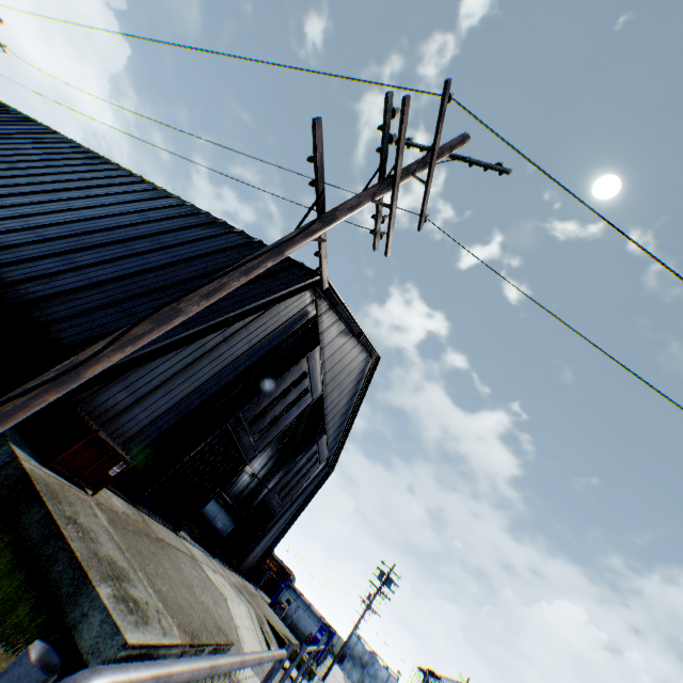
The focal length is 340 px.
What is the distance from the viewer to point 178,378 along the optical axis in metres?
11.9

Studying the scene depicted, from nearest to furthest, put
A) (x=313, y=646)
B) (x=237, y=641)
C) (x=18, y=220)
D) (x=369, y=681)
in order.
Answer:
(x=313, y=646), (x=237, y=641), (x=18, y=220), (x=369, y=681)

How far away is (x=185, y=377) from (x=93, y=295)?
13.4 feet

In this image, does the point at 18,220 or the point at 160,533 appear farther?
the point at 18,220

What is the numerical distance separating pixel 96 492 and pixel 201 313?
591cm

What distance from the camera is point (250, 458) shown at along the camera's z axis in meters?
18.5

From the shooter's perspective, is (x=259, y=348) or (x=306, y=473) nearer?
(x=259, y=348)

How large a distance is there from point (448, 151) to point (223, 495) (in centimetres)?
3174

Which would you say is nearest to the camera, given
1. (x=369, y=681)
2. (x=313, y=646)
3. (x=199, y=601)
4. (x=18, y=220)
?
(x=313, y=646)

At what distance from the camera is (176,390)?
1204 cm

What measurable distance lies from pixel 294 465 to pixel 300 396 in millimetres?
9361

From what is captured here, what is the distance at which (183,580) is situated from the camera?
35.0 ft

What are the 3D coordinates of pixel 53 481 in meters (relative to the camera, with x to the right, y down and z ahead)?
(-6.39, 3.12, 7.59)

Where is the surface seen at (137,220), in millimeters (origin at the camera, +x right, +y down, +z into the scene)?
(-9968, -5908, 16656)

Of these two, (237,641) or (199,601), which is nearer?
(199,601)

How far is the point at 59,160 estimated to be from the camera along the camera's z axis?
21.8m

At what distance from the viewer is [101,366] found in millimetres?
2934

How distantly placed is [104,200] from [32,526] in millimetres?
17442

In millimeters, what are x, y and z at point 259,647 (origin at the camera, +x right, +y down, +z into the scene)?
(-3903, 14619, 16328)

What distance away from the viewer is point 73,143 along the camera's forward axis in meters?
25.2

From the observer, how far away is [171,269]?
1362 centimetres

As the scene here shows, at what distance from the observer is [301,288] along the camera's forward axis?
14844mm

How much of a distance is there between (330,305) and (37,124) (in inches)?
1222
